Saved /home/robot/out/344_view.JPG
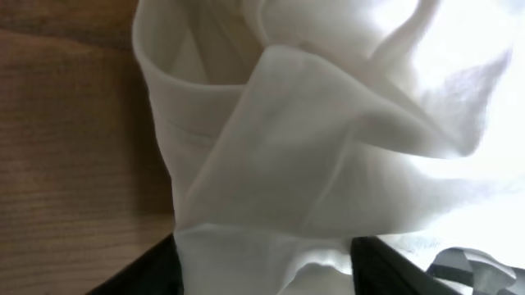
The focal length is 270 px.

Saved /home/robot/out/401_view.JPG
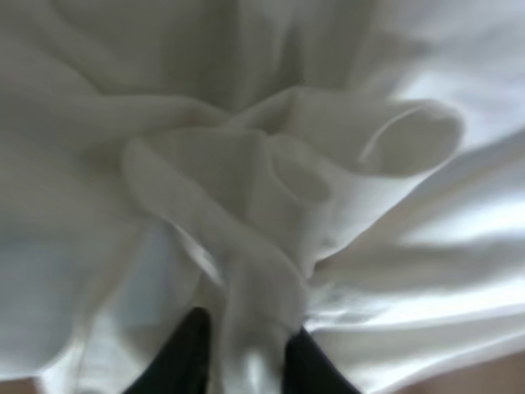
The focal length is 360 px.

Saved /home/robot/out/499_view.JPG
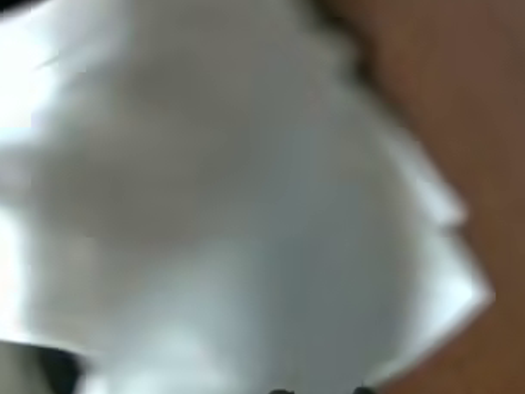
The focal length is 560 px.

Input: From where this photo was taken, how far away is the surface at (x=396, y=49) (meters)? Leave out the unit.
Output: 0.397
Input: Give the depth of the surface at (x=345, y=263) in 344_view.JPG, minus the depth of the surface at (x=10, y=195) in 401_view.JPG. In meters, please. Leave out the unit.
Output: -0.020
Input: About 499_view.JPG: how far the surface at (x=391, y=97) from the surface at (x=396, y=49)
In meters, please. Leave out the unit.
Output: 0.035
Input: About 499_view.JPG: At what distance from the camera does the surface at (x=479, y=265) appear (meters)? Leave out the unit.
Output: 0.430
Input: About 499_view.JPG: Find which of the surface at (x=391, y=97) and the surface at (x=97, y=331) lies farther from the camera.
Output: surface at (x=391, y=97)
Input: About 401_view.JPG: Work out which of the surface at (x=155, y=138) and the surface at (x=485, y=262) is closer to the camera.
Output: surface at (x=155, y=138)
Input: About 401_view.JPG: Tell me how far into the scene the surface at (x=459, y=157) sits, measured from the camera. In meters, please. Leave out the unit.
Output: 0.122
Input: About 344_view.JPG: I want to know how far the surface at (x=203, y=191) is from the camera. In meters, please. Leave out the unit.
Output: 0.075
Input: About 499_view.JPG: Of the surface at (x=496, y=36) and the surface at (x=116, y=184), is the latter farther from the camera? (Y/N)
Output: N
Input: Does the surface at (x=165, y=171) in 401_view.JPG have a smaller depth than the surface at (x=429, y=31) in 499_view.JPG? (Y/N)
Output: Y
